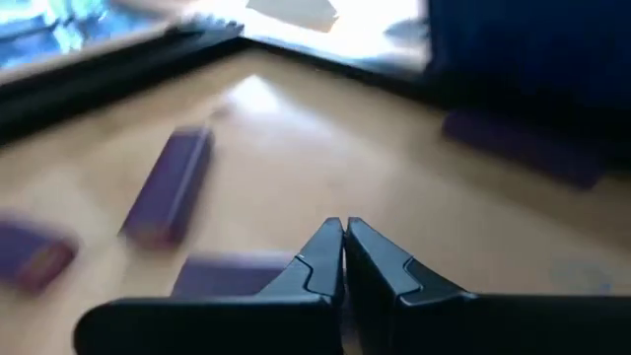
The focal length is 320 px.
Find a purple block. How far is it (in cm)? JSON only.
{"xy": [159, 217], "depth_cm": 14.0}
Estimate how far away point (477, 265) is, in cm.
13.6
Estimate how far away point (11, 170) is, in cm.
19.1
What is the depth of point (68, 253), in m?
0.143
